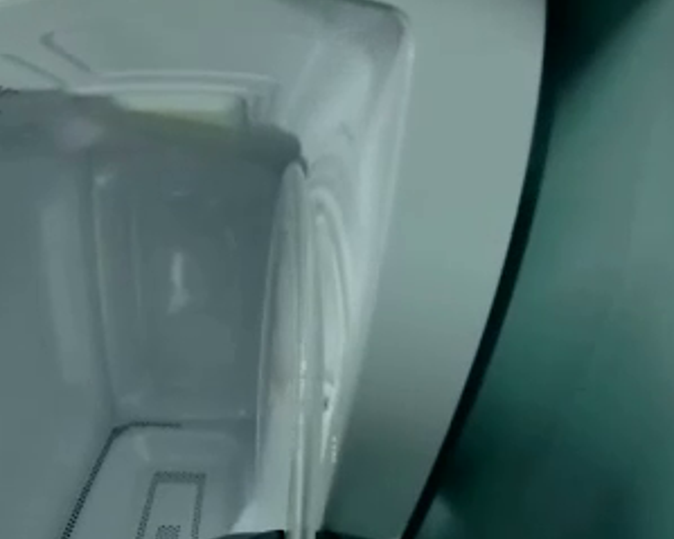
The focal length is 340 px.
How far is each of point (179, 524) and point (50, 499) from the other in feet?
0.39

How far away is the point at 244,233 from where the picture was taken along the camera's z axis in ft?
1.13

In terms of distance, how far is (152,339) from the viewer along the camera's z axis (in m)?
0.34

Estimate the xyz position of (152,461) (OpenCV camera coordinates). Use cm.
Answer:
(-20.0, 19.7, 29.3)

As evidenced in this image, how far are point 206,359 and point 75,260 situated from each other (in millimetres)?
173

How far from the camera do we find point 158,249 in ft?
1.07

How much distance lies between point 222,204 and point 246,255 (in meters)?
0.06

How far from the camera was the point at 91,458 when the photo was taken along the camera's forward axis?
0.25 m

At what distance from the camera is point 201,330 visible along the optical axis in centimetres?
35.3

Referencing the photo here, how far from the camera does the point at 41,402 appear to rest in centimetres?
21.1

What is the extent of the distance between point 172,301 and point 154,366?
0.08 metres

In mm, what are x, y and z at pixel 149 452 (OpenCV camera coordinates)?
(-207, 191, 302)

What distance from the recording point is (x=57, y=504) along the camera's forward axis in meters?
0.18

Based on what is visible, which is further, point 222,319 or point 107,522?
point 222,319

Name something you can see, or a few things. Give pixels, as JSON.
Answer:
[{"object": "clear glass turntable plate", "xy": [303, 391]}]

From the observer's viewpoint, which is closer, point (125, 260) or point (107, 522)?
point (107, 522)

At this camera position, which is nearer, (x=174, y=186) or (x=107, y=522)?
(x=107, y=522)

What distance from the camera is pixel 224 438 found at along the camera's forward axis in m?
0.34
